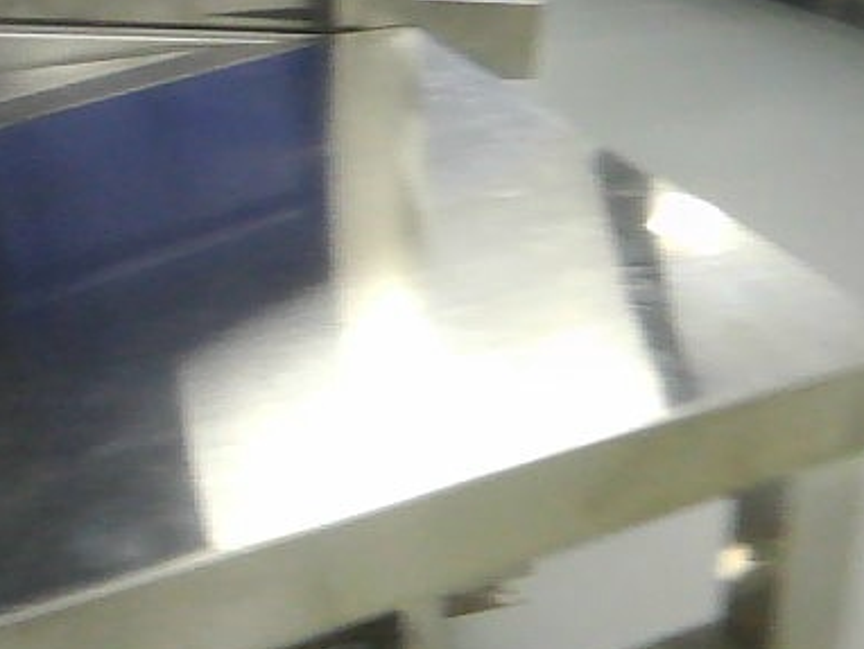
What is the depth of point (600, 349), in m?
0.39
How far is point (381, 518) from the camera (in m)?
0.30
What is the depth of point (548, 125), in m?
1.02
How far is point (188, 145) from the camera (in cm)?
88.2
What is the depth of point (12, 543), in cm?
29.6
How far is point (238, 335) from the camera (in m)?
0.40
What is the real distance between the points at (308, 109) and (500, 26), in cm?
17.2
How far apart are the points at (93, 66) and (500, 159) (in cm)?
35.4
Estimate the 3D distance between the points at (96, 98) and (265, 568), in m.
0.61
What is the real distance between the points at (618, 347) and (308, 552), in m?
0.14
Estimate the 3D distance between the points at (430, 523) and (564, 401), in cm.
6.9
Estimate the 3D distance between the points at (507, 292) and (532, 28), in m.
0.55
